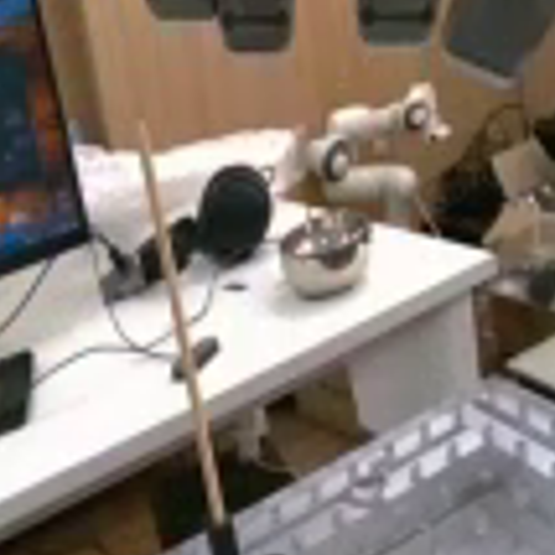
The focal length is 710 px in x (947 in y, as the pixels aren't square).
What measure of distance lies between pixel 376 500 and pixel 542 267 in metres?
1.920

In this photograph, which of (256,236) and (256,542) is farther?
(256,236)

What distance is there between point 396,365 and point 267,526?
472 mm

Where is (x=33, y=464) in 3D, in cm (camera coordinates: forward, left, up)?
(62.7, 22.3, -12.9)

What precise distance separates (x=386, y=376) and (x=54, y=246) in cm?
45.7

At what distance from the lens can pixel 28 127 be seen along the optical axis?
0.929 m

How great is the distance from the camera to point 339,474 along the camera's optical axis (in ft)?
1.289

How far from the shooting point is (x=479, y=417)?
0.410 meters

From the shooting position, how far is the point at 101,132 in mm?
2464

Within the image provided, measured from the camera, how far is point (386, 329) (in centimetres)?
76.3

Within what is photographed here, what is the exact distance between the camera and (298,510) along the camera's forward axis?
1.227 feet

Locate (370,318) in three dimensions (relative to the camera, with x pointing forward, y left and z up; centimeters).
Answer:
(75.1, -9.4, -3.2)

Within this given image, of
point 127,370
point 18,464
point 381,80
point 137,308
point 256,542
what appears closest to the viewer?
point 256,542

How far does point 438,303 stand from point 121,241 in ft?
1.627

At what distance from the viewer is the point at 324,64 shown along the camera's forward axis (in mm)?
2927

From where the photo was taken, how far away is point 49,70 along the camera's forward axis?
0.936 m

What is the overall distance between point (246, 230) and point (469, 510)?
68.2 centimetres

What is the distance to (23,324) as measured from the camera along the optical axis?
3.227ft

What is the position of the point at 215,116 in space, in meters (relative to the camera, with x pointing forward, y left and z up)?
(2.670, 0.237, 0.455)

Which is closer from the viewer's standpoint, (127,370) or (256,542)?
(256,542)

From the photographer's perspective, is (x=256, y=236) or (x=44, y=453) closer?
(x=44, y=453)

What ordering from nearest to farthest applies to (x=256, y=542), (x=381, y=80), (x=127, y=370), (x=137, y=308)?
(x=256, y=542)
(x=127, y=370)
(x=137, y=308)
(x=381, y=80)

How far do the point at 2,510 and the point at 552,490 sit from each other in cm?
43.7
